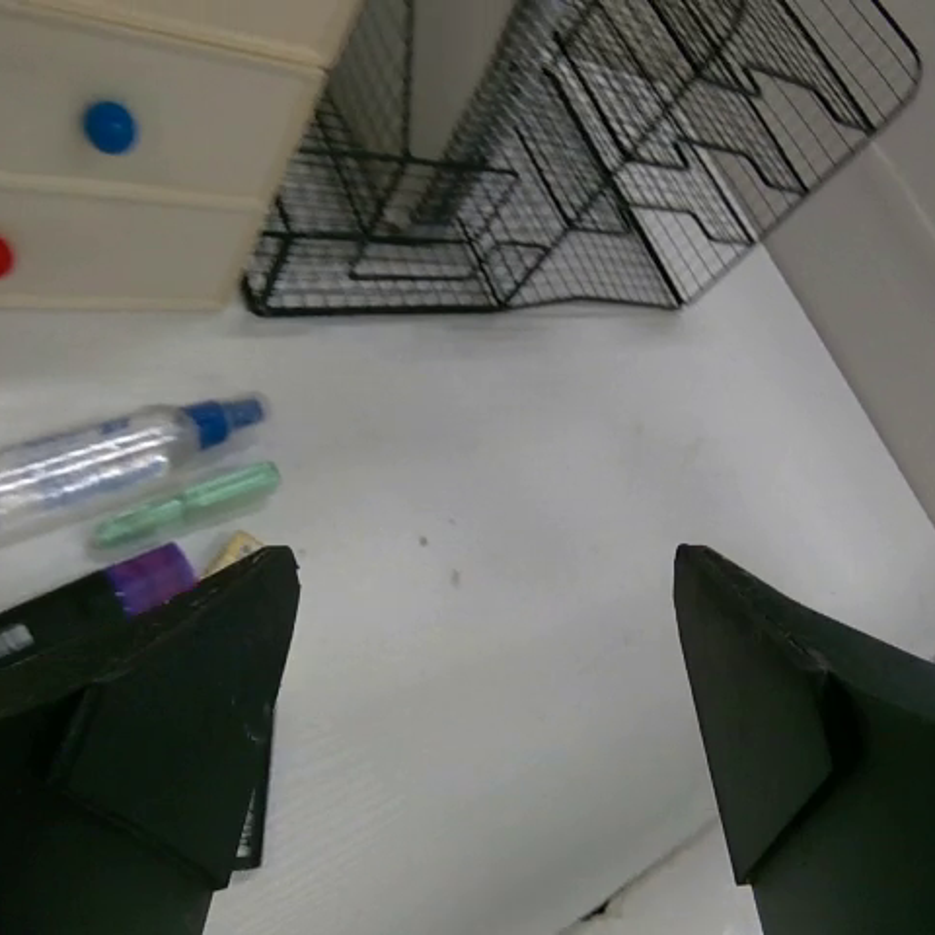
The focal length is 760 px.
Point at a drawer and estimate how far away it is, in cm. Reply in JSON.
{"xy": [82, 252], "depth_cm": 34.8}
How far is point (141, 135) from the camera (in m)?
0.305
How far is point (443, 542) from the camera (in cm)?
43.0
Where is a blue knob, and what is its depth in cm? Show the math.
Location: (108, 121)
Edges: (93, 144), (127, 109)
Size in pixels = sqrt((127 - 93)^2 + (144 - 109)^2) = 49 px
True size ≈ 1.9 cm
Distance = focal length * true size / size in pixels = 760 * 1.9 / 49 = 29.5 cm
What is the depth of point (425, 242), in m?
0.535
